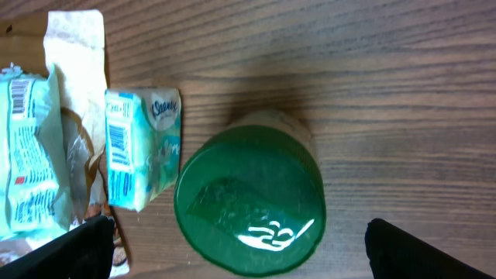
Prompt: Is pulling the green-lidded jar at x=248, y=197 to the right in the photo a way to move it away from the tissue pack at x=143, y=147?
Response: Yes

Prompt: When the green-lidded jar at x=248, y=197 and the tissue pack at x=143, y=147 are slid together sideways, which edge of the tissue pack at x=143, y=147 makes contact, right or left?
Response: Right

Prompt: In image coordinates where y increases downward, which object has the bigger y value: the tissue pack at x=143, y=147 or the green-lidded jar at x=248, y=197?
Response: The green-lidded jar

